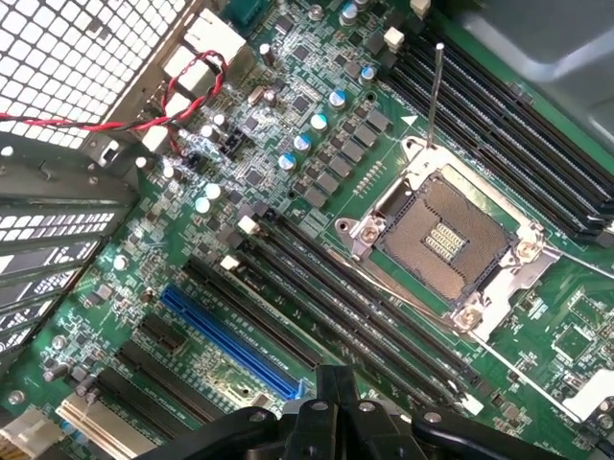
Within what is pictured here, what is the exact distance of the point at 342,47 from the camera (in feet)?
0.655

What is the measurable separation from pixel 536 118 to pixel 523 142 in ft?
0.048

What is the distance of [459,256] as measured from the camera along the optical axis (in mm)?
204

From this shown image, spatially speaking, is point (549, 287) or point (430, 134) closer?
point (430, 134)

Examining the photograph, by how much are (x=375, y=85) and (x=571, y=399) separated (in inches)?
6.78

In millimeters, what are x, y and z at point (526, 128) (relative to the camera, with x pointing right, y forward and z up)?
(115, 196, 55)

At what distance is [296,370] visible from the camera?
8.39 inches

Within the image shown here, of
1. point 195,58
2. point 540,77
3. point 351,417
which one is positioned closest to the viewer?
point 351,417

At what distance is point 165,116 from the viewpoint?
185 millimetres

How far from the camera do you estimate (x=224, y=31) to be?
171mm

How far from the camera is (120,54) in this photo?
0.149m

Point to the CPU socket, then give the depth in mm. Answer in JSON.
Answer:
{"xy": [452, 240], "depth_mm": 205}

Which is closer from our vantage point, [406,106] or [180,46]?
[180,46]

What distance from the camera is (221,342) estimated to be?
0.662 ft

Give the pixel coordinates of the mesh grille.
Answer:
(77, 57)

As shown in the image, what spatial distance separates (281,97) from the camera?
0.202 metres

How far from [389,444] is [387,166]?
14.9 cm

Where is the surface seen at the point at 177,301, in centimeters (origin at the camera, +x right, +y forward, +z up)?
(-6.8, 20.1, -3.6)

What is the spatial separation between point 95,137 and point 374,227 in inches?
5.58
